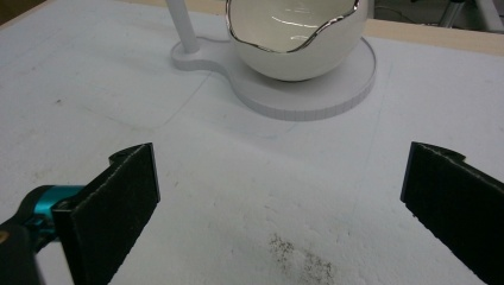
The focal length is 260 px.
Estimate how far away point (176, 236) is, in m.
0.207
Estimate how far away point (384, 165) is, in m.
0.224
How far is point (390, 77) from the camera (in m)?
0.286
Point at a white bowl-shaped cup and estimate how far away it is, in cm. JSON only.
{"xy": [296, 36], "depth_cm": 30.0}
